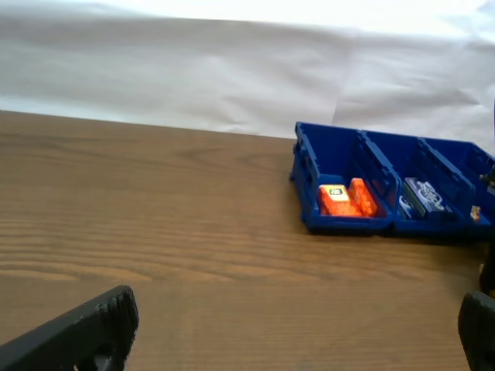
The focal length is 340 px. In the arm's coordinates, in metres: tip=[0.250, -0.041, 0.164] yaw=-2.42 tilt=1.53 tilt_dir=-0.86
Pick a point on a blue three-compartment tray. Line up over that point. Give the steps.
Blue three-compartment tray: pixel (340, 154)
Where the gripper would land: below the picture
Error right in the picture ≈ 0.072 m
Error up in the picture ≈ 0.410 m
Picture right, in the arm's axes = (cos(yaw), sin(yaw)) = (cos(-2.42), sin(-2.42)) = (-0.751, -0.661)
Picture up, in the arm's axes = (-sin(yaw), cos(yaw)) = (0.661, -0.751)
Move = error right * picture right + error up * picture up = 0.072 * (-0.751, -0.661) + 0.410 * (0.661, -0.751) = (0.217, -0.356) m
New position = tip + move = (0.250, -0.041) + (0.217, -0.356) = (0.467, -0.397) m
Distance to move = sqrt(0.217^2 + (-0.356)^2) = 0.417 m
Lined up before moving (within 0.02 m)? 0.417 >= 0.02, so no
